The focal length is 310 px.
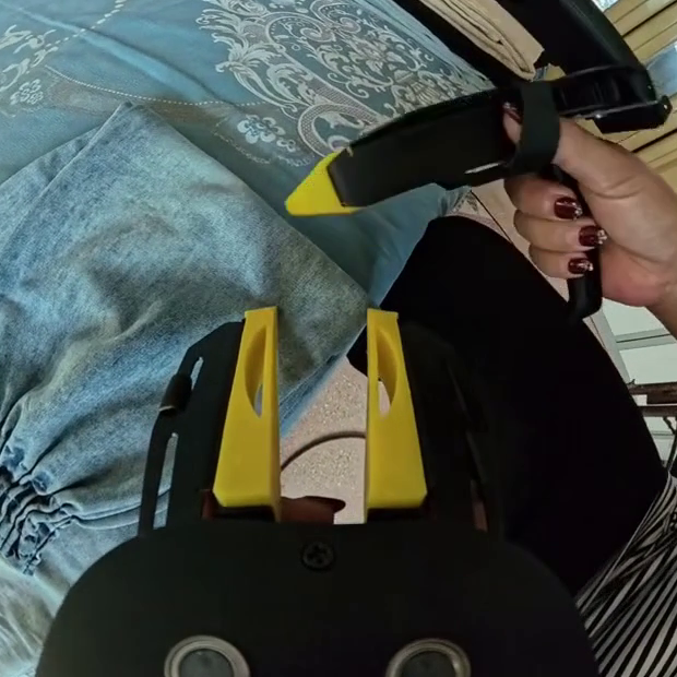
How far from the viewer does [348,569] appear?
47 millimetres

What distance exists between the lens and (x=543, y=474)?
21.9 cm

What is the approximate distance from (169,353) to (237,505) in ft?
0.475

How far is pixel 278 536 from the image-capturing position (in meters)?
0.051

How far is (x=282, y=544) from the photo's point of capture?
0.164 ft

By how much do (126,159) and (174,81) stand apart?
0.482ft

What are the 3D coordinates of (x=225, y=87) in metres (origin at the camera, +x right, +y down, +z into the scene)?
(-0.119, -0.270, 0.250)

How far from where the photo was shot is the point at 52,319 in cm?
17.2

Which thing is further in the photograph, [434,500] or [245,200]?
[245,200]

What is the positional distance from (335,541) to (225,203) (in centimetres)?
22.4

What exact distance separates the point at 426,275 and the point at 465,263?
0.044 metres

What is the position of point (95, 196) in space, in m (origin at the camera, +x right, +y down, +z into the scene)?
(-0.186, -0.109, 0.174)

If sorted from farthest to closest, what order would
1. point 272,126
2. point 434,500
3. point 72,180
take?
point 272,126
point 72,180
point 434,500

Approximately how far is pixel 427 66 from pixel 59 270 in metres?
0.576

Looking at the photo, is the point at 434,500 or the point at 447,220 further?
the point at 447,220

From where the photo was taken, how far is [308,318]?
21.7cm

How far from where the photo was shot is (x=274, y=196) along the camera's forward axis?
9.77 inches

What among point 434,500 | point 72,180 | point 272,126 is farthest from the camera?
point 272,126

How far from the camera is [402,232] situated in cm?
29.5

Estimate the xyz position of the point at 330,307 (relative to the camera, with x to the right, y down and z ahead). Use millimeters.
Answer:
(-6, -23, 224)

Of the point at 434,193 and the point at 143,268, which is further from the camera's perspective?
the point at 434,193

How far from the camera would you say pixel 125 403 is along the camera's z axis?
0.548ft

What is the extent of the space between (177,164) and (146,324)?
13.3cm
